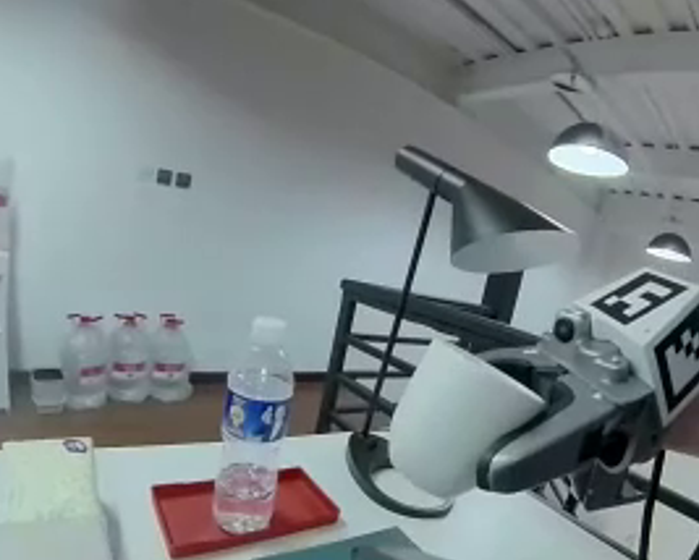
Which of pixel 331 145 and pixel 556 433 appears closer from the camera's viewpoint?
pixel 556 433

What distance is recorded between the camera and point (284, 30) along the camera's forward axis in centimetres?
260.0

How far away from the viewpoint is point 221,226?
2570 millimetres

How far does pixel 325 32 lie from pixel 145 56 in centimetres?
123.8

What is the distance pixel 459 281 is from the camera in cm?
368.6

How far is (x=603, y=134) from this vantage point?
199.9cm

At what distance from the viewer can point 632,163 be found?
3.69m

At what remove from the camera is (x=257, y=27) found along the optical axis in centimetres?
250.9

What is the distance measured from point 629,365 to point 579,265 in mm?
5067

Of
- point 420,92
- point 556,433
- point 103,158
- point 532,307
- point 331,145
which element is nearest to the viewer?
point 556,433

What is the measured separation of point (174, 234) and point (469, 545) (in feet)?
8.05

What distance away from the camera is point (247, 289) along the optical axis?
2.71 metres

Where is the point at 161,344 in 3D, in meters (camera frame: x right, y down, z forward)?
(-1.177, 0.369, 2.296)

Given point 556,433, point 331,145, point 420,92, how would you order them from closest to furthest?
point 556,433 → point 331,145 → point 420,92

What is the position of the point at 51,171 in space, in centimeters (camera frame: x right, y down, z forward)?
(-170.0, -70.1, 199.0)

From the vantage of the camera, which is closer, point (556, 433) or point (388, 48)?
point (556, 433)

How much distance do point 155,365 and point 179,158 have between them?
130.2 cm

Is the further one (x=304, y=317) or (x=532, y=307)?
(x=532, y=307)

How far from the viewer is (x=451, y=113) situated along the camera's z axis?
3407 mm

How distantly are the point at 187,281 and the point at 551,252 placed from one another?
242.6 cm

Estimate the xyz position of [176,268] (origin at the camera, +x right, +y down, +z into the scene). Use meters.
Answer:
(-1.104, -0.102, 2.442)

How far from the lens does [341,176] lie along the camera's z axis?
116.90 inches

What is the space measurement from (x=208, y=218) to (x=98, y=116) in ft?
3.01
